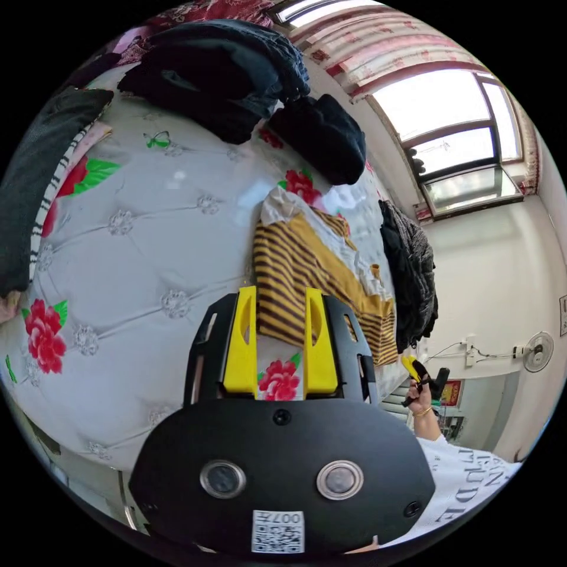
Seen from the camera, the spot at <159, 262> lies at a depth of 17cm.
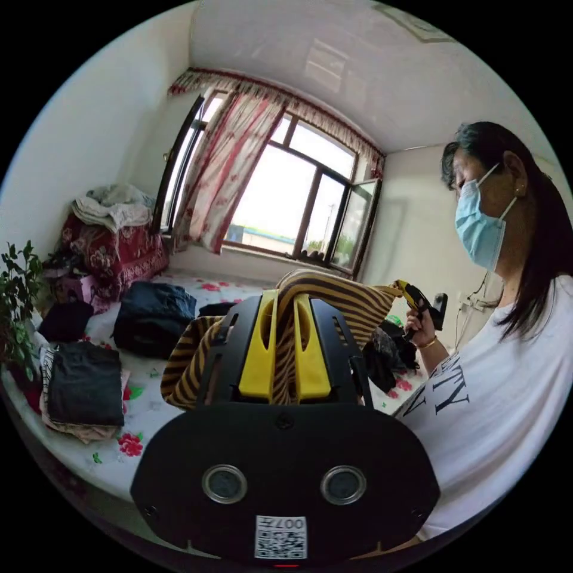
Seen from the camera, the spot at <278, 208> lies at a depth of 243cm.
